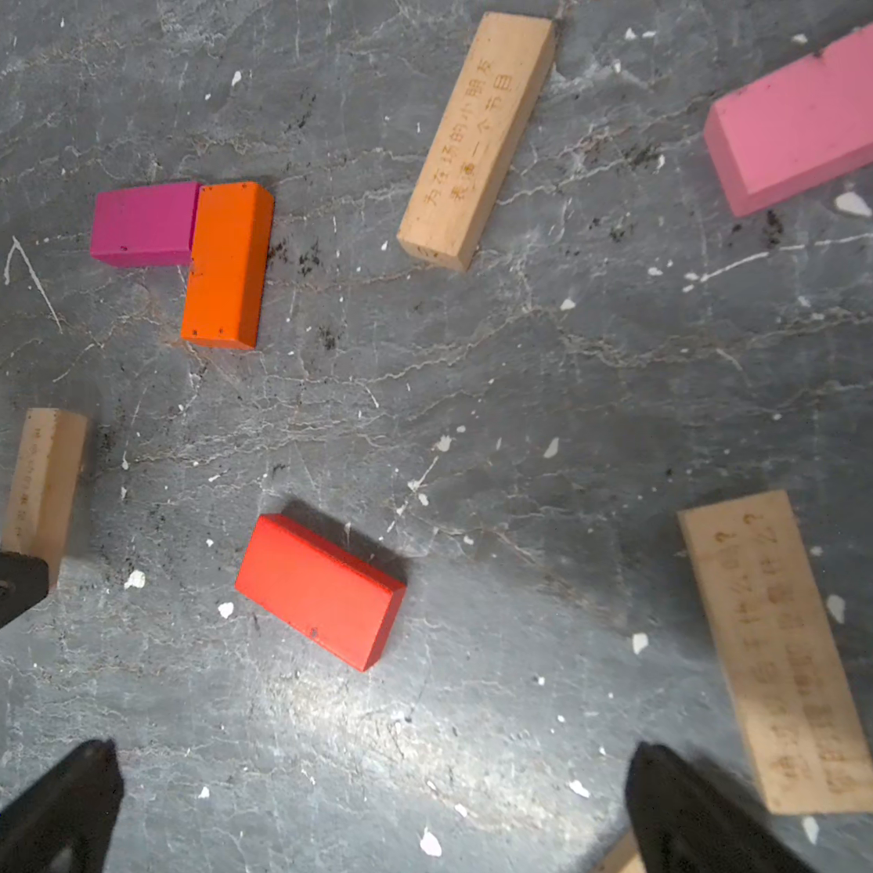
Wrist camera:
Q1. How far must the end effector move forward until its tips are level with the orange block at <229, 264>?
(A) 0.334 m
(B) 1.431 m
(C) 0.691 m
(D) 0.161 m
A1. (D) 0.161 m

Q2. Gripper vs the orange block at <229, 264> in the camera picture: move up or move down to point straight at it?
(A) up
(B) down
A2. (A) up

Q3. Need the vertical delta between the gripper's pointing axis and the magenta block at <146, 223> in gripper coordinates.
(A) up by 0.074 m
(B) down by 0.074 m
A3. (A) up by 0.074 m

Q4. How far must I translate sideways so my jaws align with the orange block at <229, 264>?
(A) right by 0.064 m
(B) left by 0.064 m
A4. (B) left by 0.064 m

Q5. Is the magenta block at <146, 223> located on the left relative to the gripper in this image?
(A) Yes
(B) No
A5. (A) Yes

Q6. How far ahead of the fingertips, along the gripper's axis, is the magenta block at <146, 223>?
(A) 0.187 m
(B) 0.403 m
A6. (A) 0.187 m

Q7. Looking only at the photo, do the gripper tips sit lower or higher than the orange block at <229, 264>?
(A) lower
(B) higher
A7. (A) lower

